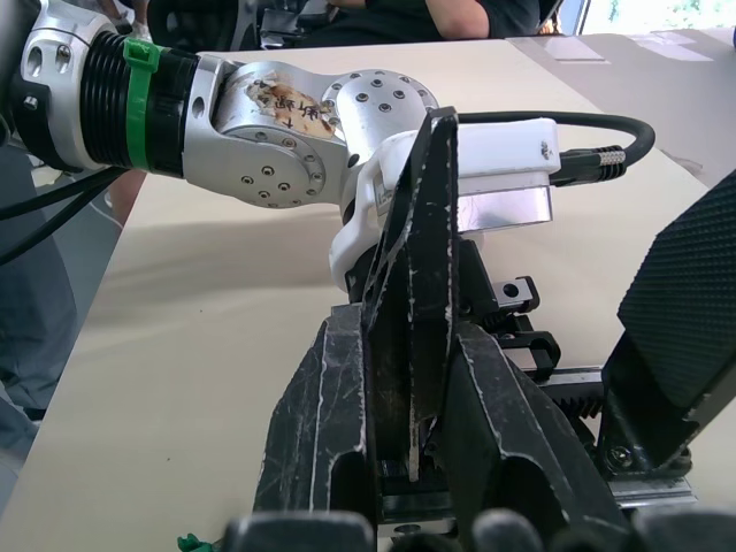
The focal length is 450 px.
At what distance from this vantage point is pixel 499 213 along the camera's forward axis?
0.110m

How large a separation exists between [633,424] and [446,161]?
0.084 m

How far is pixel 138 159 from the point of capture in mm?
200

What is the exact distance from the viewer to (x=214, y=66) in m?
0.190

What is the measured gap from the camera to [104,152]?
0.645 ft

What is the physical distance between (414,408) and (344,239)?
96 millimetres

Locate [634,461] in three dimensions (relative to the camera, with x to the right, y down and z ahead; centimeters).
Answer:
(6.4, 4.5, 10.7)

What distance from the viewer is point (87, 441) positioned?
0.591ft

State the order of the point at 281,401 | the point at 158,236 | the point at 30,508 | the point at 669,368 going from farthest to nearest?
the point at 158,236, the point at 30,508, the point at 669,368, the point at 281,401

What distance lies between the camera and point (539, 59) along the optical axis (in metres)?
0.532

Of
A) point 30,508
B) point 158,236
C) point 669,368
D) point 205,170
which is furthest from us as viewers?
point 158,236

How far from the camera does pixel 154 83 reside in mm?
184

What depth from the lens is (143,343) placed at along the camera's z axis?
21.8 cm

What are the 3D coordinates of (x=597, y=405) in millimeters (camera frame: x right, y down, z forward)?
(64, 37, 126)

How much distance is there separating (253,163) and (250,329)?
0.080m

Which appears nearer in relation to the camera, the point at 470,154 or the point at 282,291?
the point at 470,154

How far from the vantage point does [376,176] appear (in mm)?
139

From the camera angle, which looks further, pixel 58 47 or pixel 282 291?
pixel 282 291

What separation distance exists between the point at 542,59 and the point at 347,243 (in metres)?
0.488

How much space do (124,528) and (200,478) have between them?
0.091 ft

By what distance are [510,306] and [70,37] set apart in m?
0.192

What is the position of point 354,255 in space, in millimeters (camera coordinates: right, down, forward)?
(-5, -6, 164)

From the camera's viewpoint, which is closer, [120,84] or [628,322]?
[628,322]
